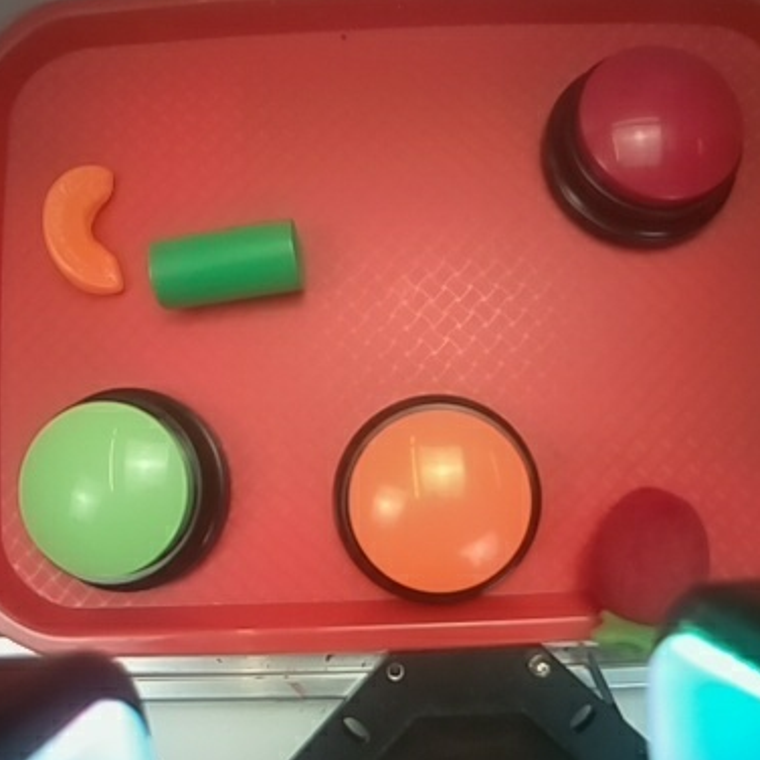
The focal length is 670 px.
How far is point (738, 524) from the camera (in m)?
0.296
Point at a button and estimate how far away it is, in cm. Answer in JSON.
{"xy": [110, 492], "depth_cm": 25.9}
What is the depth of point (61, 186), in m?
0.283
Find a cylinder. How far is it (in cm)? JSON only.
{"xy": [223, 261], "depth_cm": 27.3}
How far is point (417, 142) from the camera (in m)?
0.304
